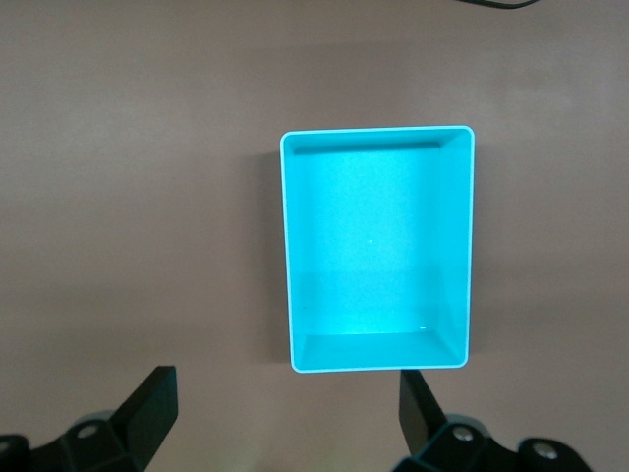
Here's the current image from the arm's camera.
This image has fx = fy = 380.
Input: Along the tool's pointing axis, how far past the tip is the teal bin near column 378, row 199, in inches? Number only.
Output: 16.4
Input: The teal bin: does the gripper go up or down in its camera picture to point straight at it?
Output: up
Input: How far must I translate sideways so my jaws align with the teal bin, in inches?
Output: right by 4.2
